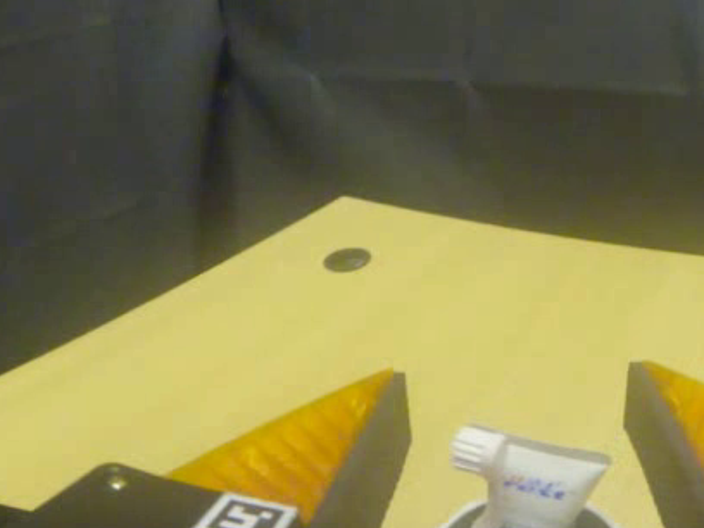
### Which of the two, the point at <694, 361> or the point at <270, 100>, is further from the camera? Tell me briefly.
The point at <270, 100>.

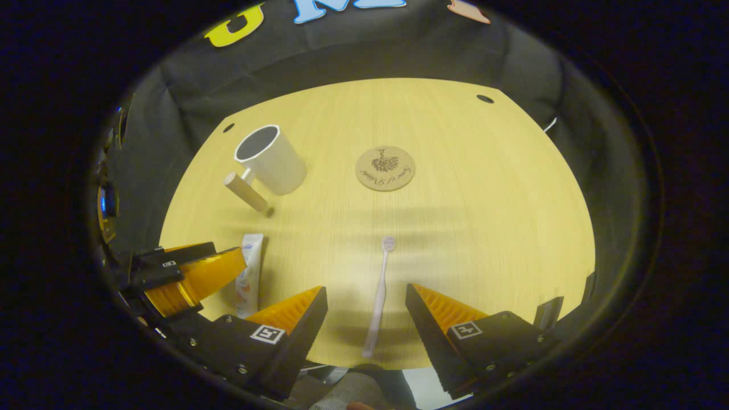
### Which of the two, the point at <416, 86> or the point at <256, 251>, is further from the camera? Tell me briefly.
The point at <416, 86>.

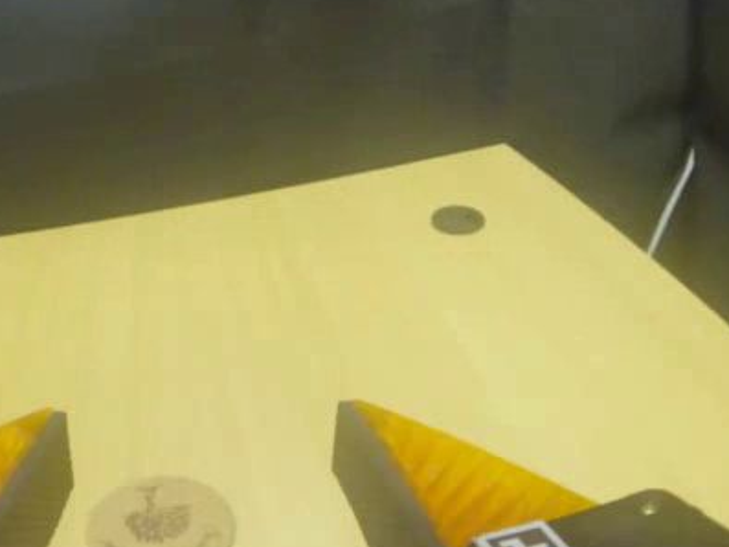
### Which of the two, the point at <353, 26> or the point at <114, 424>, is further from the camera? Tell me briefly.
The point at <353, 26>.

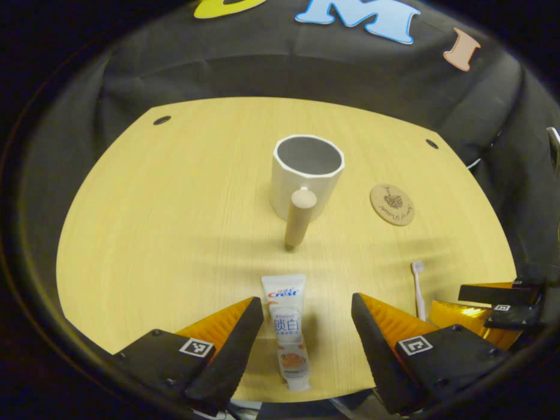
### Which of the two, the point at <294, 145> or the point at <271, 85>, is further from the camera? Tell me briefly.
The point at <271, 85>.

